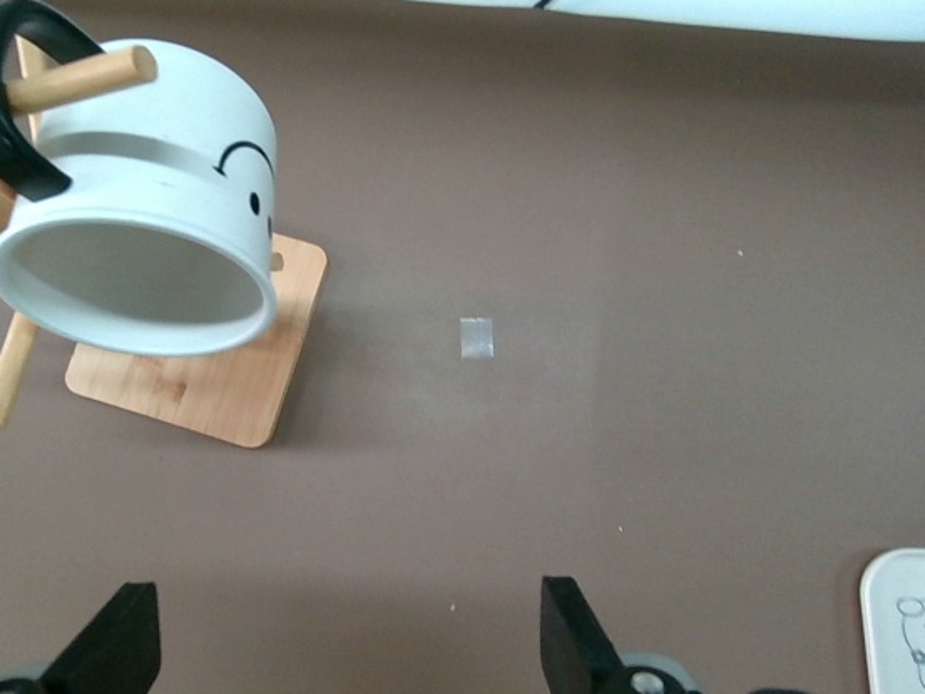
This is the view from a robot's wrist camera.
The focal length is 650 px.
How far must I translate sideways so my jaws align with the wooden peg?
1) right: 2.9 in
2) left: 2.9 in
-> 2)
In this picture, how far from the camera is the wooden peg?
1) 6.7 in
2) 2.8 in
3) 4.3 in
4) 1.8 in
-> 1)
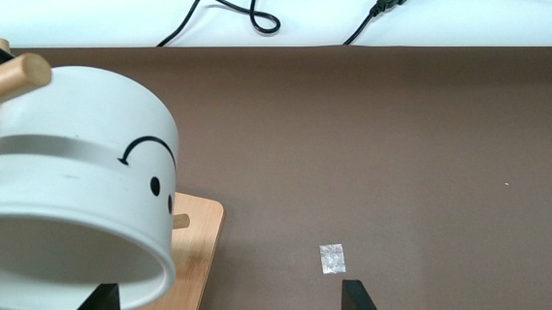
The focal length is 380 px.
How far must I translate sideways so my jaws align with the cup?
1) right: 2.1 in
2) left: 2.1 in
-> 2)
In this picture, how far from the camera is the cup?
1) 3.5 in
2) 5.0 in
3) 2.4 in
-> 2)
